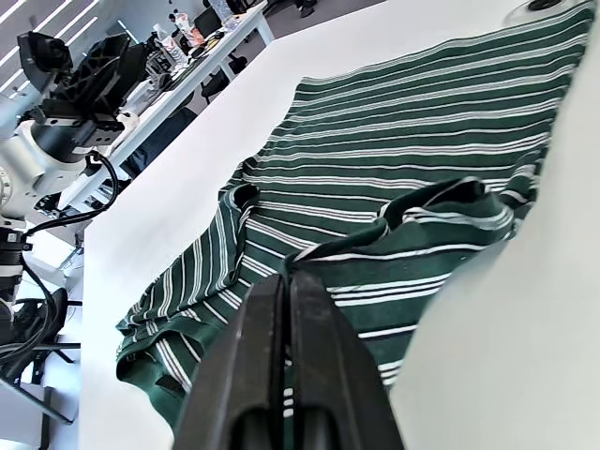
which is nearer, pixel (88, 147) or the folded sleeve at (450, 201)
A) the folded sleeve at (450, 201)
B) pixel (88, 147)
A
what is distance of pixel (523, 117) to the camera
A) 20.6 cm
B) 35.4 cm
A
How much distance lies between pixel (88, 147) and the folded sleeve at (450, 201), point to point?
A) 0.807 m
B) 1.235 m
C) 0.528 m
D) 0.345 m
D
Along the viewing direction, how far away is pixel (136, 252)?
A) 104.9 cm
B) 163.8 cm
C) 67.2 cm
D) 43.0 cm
D
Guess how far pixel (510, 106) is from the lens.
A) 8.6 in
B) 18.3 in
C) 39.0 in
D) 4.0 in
A
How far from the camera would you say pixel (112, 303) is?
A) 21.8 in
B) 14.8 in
B
